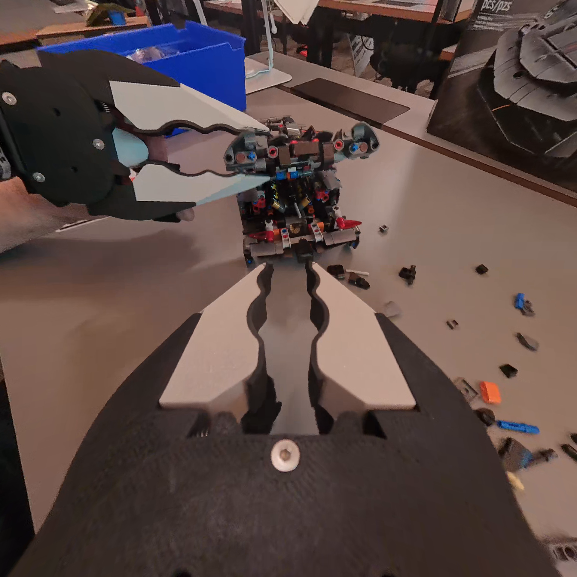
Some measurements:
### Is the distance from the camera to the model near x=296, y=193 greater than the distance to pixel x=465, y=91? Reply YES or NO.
NO.

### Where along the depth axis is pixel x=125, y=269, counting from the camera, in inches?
About 10.5 in.

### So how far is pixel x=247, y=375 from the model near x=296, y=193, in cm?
About 21.0 cm.

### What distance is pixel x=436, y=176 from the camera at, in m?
About 0.347 m.

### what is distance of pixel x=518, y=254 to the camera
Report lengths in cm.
About 26.3 cm.

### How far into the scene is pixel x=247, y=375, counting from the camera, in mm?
About 70 mm.

